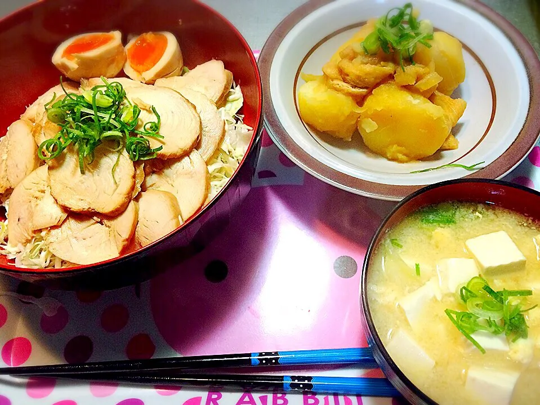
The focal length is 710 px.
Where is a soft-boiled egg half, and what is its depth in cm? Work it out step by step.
Pixel: (90, 55)
Edge pixels: (52, 61), (125, 50)
Apparent span = sqrt((125 - 52)**2 + (61 - 50)**2) = 74 px
Physical span ~ 4.2 cm
Distance = focal length * physical span / apparent span = 710 * 4.2 / 74 = 40.3 cm
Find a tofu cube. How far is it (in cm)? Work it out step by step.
Pixel: (496, 253)
Edge pixels: (465, 241), (524, 265)
Apparent span = sqrt((524 - 465)**2 + (265 - 241)**2) = 64 px
Physical span ~ 2.9 cm
Distance = focal length * physical span / apparent span = 710 * 2.9 / 64 = 32.2 cm
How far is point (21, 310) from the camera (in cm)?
37.7
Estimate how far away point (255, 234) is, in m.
0.395
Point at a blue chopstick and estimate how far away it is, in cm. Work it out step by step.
Pixel: (251, 382)
Edge pixels: (45, 376), (397, 393)
Apparent span = sqrt((397 - 45)**2 + (393 - 376)**2) = 352 px
Physical span ~ 17.2 cm
Distance = focal length * physical span / apparent span = 710 * 17.2 / 352 = 34.7 cm
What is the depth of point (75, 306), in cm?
37.7
